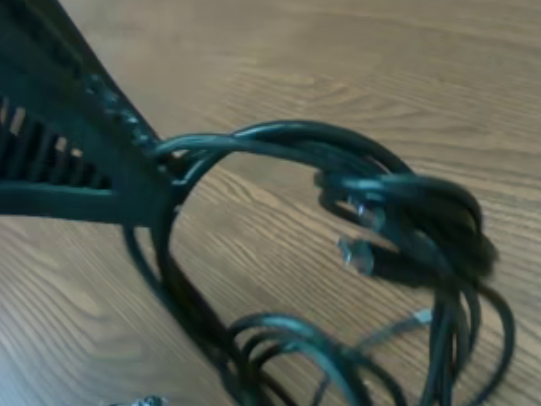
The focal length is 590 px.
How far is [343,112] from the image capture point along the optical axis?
1.712 ft

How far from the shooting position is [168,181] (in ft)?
0.531

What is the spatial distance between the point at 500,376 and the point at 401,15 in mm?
375

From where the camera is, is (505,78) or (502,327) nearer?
(502,327)

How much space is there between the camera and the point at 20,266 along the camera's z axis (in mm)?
625

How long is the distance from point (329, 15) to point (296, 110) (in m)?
0.136

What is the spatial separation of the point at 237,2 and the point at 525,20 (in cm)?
37.8

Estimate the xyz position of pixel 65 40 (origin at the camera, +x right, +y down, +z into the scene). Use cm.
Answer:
(-5.2, -4.2, 16.3)

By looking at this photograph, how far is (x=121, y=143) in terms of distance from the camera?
0.156 meters

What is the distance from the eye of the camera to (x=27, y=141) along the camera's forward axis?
0.166 m

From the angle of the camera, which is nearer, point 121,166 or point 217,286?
point 121,166

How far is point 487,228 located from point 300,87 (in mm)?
261

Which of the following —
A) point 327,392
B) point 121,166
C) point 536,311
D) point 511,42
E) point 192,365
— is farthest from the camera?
point 511,42

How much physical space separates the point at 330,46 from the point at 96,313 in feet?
1.093

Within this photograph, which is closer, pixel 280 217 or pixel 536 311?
pixel 536 311

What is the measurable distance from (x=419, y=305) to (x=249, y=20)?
44.4cm

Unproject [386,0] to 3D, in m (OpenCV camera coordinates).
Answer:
(0.120, -0.205, 0.590)

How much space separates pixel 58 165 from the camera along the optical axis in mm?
169

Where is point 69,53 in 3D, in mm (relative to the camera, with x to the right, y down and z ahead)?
(-50, -38, 161)

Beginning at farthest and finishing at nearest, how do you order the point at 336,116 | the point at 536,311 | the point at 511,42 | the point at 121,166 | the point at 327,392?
the point at 336,116, the point at 511,42, the point at 327,392, the point at 536,311, the point at 121,166

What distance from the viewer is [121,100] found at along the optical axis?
0.545 feet

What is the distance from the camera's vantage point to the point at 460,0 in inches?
20.95

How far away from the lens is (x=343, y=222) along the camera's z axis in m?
0.444
